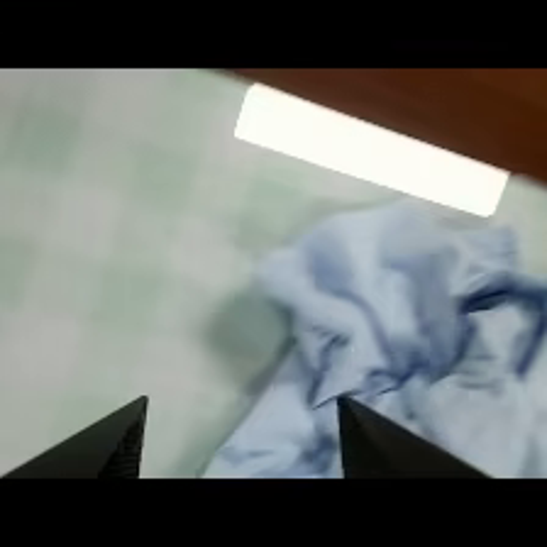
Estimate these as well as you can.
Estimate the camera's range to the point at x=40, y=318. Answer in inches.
roughly 13.1 inches

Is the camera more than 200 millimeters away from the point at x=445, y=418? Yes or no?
yes

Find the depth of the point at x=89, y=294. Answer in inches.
roughly 13.5 inches

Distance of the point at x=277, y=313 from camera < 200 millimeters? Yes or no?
no

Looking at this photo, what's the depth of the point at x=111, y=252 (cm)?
roughly 35.1 centimeters

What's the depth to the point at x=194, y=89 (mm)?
roughly 389 millimeters

